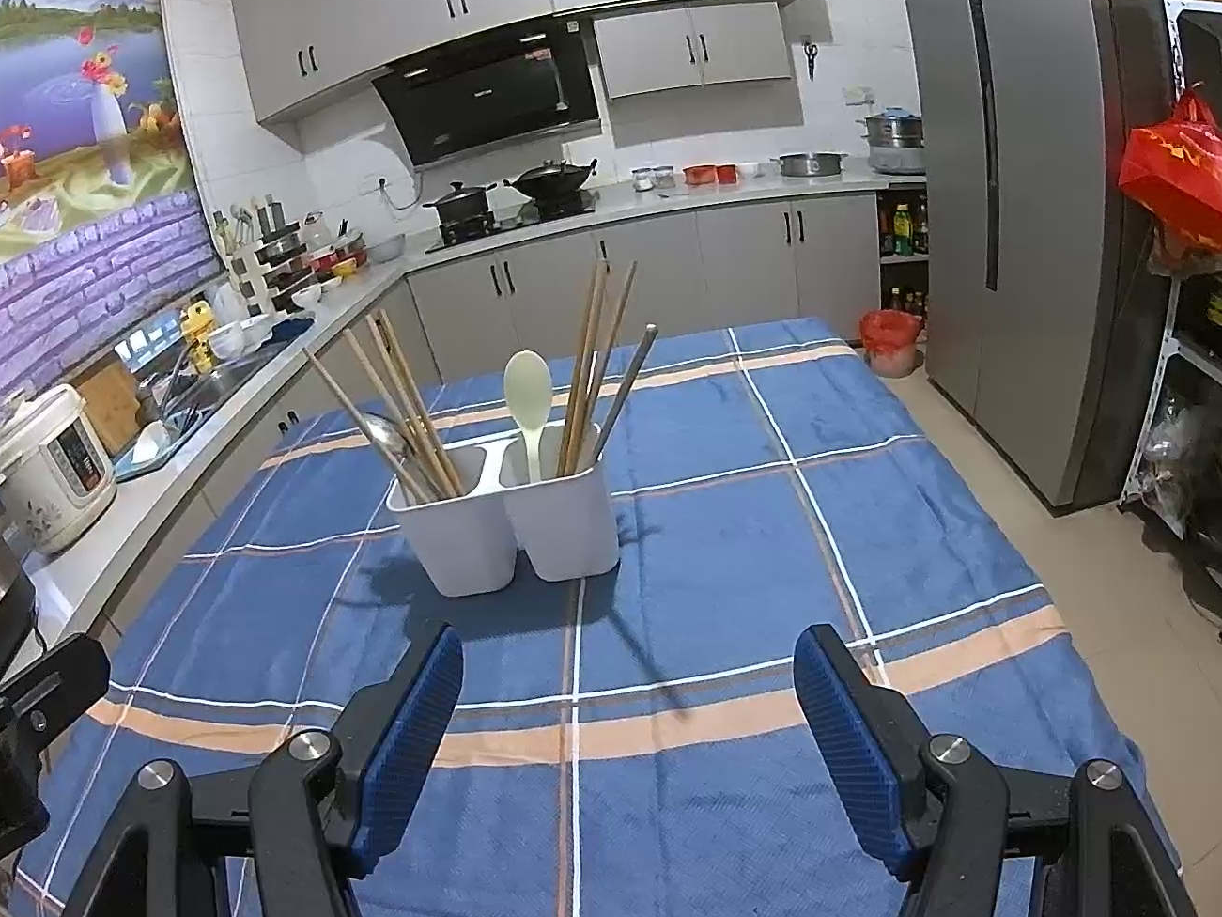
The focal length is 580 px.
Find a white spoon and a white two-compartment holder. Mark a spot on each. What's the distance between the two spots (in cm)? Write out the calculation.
White spoon: pixel (530, 385), depth ≈ 41.0 cm
White two-compartment holder: pixel (467, 542), depth ≈ 39.0 cm
Offset in the image plane ≈ 11.9 cm
Depth offset = 41.0 - 39.0 = 2.0 cm
Distance = sqrt(offset in the image plane^2 + depth offset^2) = sqrt(11.9^2 + 2.0^2) = 12.1 cm
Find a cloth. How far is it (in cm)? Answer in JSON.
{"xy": [628, 856], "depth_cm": 24.4}
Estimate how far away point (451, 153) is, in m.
2.253
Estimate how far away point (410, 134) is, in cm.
213.0
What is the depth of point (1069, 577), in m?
1.164
